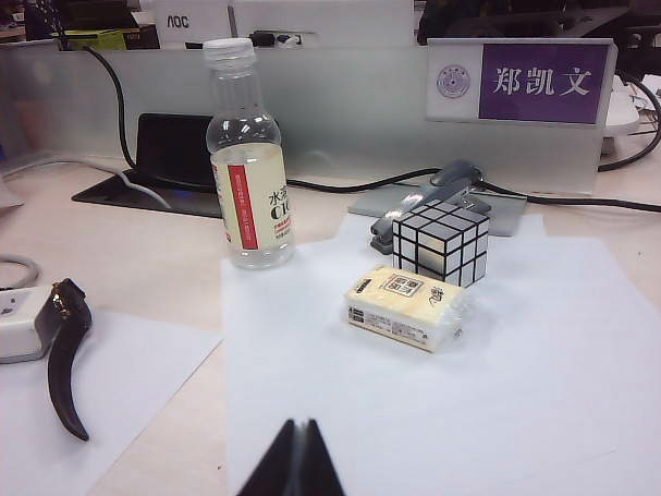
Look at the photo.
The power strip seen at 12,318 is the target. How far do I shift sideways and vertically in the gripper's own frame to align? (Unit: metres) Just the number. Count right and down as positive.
-0.242, 0.164

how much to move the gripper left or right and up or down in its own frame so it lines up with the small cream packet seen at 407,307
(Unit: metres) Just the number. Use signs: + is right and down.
0.049, 0.150

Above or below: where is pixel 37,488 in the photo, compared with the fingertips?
below

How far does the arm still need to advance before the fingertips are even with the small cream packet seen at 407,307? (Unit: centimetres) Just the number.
21.4

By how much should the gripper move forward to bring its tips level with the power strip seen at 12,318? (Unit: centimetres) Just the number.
21.2

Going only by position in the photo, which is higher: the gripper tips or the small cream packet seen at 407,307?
the small cream packet seen at 407,307

